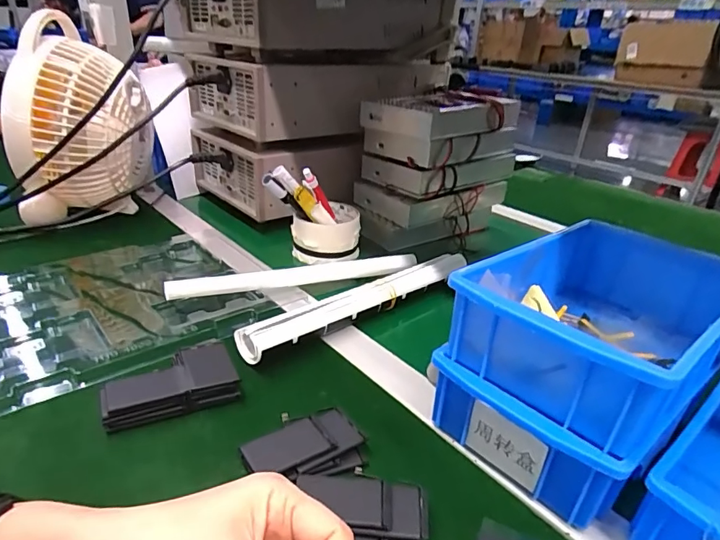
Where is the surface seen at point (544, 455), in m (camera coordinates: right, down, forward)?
(0.113, 0.115, 0.294)

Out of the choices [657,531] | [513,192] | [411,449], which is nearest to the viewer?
[657,531]

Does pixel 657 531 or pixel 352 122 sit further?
pixel 352 122

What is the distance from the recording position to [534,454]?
0.298m

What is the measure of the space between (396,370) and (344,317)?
0.071 metres

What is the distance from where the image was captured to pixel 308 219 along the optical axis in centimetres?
58.7

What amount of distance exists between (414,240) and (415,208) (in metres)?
0.051

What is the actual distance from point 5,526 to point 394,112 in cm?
56.8

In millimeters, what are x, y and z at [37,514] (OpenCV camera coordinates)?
(-147, 111, 205)

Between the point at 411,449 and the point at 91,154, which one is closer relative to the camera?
the point at 411,449

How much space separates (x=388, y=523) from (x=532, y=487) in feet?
0.330

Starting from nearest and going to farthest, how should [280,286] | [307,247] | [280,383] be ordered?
1. [280,383]
2. [280,286]
3. [307,247]

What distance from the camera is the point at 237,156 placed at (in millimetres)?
683

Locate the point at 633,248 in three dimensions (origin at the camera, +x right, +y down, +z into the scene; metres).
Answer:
(0.224, -0.016, 0.415)

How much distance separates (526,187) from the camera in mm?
983

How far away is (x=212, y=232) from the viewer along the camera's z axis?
2.167 ft

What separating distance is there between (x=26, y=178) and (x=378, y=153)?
453 millimetres

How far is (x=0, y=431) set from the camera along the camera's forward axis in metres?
0.330

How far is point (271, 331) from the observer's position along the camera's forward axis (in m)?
0.411

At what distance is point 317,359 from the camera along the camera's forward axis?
437mm

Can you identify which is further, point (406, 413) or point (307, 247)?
point (307, 247)

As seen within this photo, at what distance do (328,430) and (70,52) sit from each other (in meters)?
0.578

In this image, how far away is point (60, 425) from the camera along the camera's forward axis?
1.115 feet
